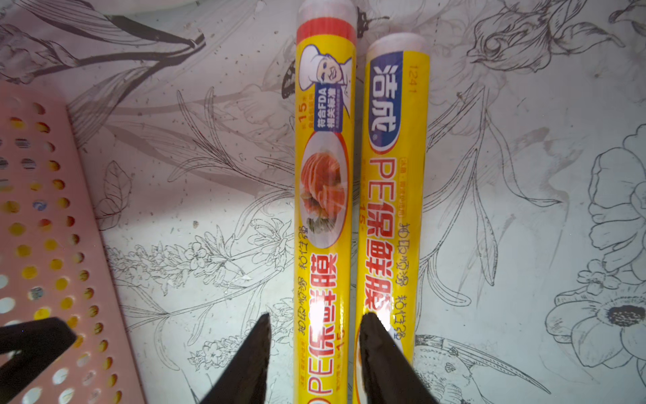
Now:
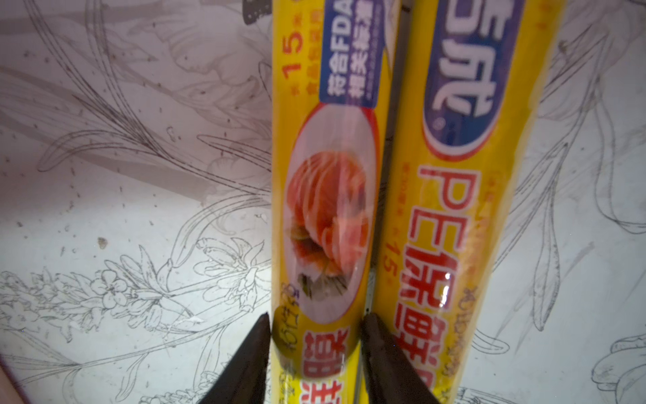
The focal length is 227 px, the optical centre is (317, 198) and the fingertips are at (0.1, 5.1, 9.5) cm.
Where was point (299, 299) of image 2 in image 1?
[307, 233]
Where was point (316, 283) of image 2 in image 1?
[316, 222]
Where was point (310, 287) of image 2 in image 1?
[313, 225]
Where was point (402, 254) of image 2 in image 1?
[366, 209]
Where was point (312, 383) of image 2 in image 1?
[316, 290]
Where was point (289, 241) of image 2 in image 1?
[302, 201]
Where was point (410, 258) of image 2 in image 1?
[370, 209]
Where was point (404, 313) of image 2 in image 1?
[370, 244]
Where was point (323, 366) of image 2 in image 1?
[322, 278]
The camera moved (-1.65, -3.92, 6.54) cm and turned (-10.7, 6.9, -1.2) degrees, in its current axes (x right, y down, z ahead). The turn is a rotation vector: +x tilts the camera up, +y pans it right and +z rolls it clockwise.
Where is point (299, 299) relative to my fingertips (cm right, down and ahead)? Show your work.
In image 1: (307, 233)
Lens distortion: small
With the camera's turn undone = (307, 233) rotated by (10.7, -6.9, 1.2) degrees = (279, 190)
Parallax in y = 190 - 299 = -109 px
Pixels from centre = 190 - 198 = -8 px
Depth = (focal length * move down - pixels from centre * move ahead) / parallax = (227 * (-3.92) - (-8) * 6.54) / (-109) = (-889.84 - (-52.32)) / (-109) = -837.52 / (-109) = 7.7 cm
Right of the camera ~ -0.6 cm
Down from the camera ~ 3.2 cm
Offset = (right, down, depth) - fingertips = (-0.6, 3.2, 7.7) - (0.1, 5.1, 9.5) = (-0.7, -1.9, -1.8) cm
Between the fingers? no
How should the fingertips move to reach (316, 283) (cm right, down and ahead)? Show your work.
In image 1: (316, 222)
Lens distortion: small
With the camera's turn undone = (316, 222) rotated by (10.7, -6.9, 1.2) degrees = (288, 179)
Parallax in y = 179 - 283 = -104 px
Pixels from centre = 179 - 198 = -19 px
Depth = (focal length * move down - pixels from centre * move ahead) / parallax = (227 * (-3.92) - (-19) * 6.54) / (-104) = (-889.84 - (-124.26)) / (-104) = -765.58 / (-104) = 7.4 cm
Right of the camera ~ 0.0 cm
Down from the camera ~ 2.6 cm
Offset = (right, down, depth) - fingertips = (0.0, 2.6, 7.4) - (0.1, 5.1, 9.5) = (-0.1, -2.5, -2.1) cm
Between the fingers? no
